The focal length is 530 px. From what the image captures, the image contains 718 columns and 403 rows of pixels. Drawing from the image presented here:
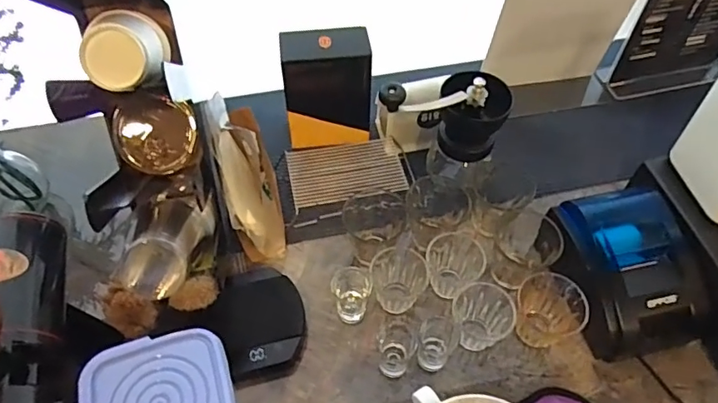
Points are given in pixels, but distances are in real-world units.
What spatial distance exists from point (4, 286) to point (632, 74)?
35.32 inches

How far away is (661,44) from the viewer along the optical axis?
2.690ft

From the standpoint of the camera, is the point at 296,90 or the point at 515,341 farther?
the point at 296,90

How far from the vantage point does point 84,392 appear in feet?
1.29

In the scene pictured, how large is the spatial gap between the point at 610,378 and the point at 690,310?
114 mm

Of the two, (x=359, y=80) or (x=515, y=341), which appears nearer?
(x=515, y=341)

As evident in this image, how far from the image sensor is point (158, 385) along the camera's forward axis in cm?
40.1

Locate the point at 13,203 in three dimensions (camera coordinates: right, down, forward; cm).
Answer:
(-47.2, 0.3, 72.0)

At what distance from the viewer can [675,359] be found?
0.61 m

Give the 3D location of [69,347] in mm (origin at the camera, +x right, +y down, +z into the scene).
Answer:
(-253, 128, 460)

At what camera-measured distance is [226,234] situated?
0.70m

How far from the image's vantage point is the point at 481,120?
65.6 centimetres

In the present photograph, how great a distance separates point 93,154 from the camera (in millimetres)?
796

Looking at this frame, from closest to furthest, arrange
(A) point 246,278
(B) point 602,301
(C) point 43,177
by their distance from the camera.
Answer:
1. (B) point 602,301
2. (A) point 246,278
3. (C) point 43,177

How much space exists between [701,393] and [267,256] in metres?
0.53

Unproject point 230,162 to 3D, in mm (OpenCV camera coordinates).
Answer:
(-159, -48, 650)

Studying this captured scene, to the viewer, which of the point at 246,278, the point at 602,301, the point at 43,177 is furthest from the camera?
the point at 43,177

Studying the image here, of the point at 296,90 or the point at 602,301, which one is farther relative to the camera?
the point at 296,90

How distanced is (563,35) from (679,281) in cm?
39.8

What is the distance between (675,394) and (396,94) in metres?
0.46

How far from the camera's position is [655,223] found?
583mm

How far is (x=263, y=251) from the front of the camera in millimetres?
671

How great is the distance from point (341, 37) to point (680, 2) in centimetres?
50.1
